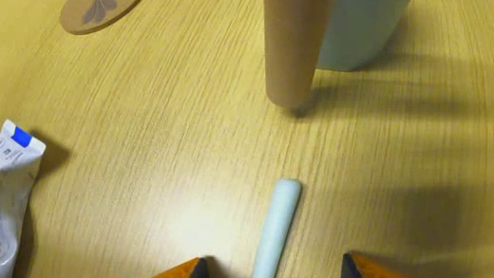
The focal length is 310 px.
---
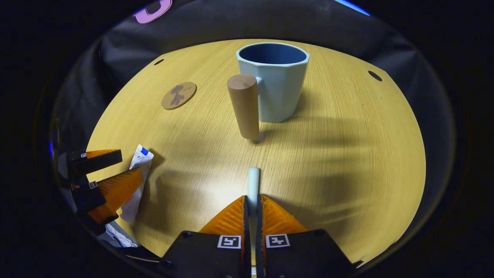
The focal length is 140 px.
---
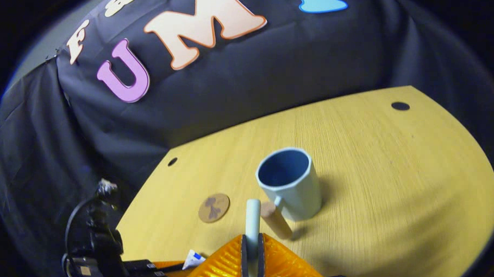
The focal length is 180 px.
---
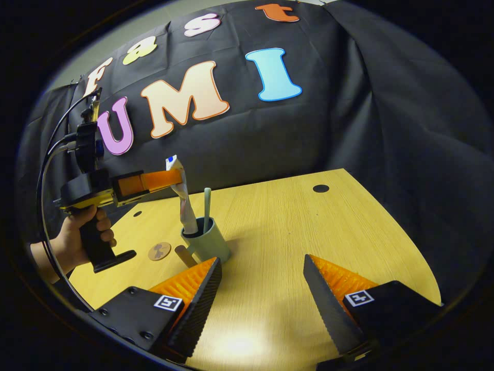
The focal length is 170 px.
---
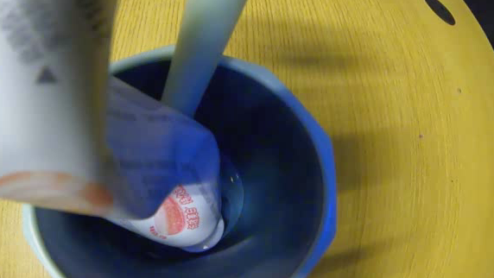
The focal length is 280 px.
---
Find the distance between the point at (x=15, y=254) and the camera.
I'd estimate 11.7 cm.
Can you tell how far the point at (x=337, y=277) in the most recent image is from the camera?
That's 15.8 cm.
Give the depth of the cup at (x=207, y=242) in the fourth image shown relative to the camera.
The camera is 27.8 cm from the cup at (x=207, y=242) in the fourth image shown.
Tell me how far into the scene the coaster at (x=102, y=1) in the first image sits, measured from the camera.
The camera is 21.3 cm from the coaster at (x=102, y=1) in the first image.
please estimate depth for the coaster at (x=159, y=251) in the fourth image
38.5 cm from the camera.
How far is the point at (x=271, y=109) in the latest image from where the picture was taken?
About 8.4 cm.
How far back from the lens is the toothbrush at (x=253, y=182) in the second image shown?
Roughly 14.6 cm.
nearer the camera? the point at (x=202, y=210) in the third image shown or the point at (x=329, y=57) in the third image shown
Pretty sure it's the point at (x=202, y=210) in the third image shown.
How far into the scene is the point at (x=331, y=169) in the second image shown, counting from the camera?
14.5 cm, roughly.
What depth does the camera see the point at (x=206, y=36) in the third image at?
45.0 cm, roughly.
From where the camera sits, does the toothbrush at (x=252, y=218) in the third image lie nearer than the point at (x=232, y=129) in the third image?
Yes
